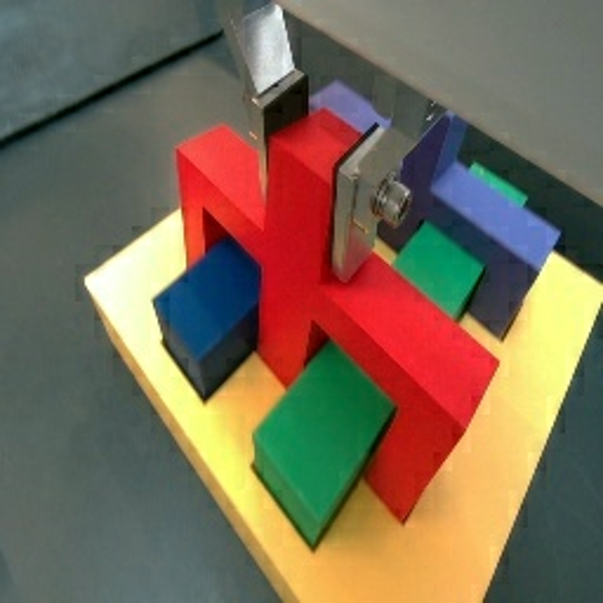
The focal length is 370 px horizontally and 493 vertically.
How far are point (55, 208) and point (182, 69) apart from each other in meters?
0.206

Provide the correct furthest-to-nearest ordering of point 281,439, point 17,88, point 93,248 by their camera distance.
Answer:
1. point 17,88
2. point 93,248
3. point 281,439

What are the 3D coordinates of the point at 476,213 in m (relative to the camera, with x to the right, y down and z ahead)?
(0.097, -0.035, 0.195)

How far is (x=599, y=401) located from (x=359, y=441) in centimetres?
21.7

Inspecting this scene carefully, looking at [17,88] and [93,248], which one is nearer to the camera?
[93,248]

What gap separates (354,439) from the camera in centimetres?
14.9

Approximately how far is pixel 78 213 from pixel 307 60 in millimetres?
269

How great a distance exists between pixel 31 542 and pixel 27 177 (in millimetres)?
254

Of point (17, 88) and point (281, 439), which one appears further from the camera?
point (17, 88)

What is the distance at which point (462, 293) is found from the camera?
0.619ft

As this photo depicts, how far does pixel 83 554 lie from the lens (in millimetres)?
198

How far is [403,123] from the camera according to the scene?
100 millimetres

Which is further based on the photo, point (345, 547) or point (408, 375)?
point (345, 547)

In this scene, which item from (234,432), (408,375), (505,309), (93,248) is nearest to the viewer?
(408,375)

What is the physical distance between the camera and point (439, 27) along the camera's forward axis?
63 mm

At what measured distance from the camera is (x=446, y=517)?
0.536 feet

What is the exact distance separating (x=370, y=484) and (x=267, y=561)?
53mm

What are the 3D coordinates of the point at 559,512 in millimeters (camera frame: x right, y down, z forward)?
(160, 96, 220)

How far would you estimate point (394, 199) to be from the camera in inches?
4.38

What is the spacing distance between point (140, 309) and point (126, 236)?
0.122 m

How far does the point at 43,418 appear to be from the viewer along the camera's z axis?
0.232 m

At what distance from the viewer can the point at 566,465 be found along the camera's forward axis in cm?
23.4

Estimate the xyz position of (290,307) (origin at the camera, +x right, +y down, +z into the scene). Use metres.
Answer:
(-0.002, 0.002, 0.157)
